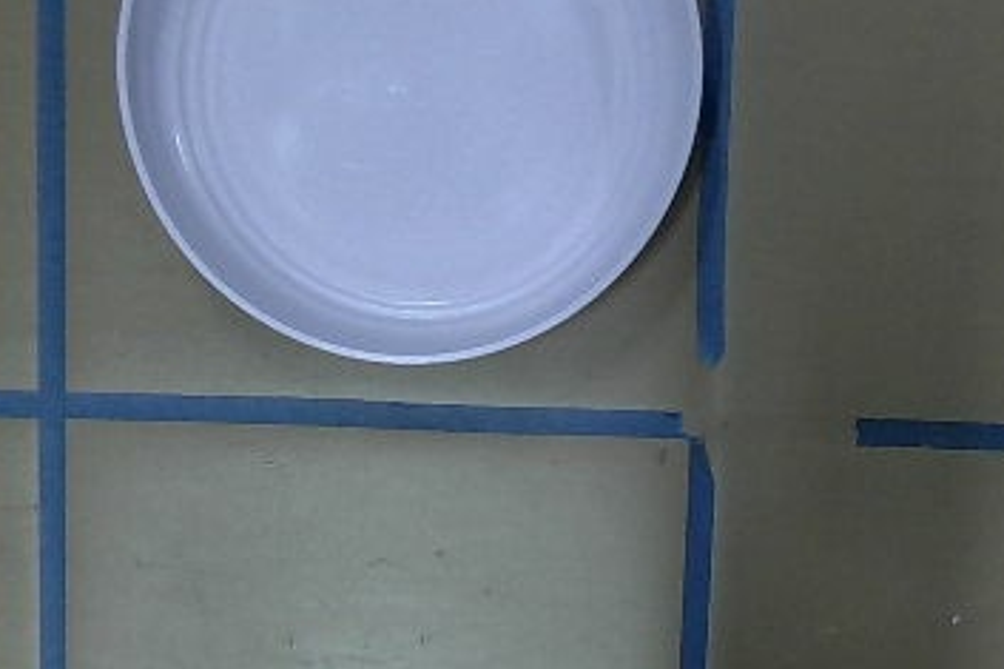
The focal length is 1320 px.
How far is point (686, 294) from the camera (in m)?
0.480
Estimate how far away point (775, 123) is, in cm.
47.4
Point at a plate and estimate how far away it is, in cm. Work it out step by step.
Position in the image: (413, 21)
Edge pixels: (120, 85), (698, 85)
Span in the image = 698 − 120 = 578 px
Physical span ≈ 19.9 cm
Distance from the camera = focal length × physical span ÷ span in the image = 1320 × 19.9 ÷ 578 = 45.4 cm
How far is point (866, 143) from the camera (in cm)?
47.5
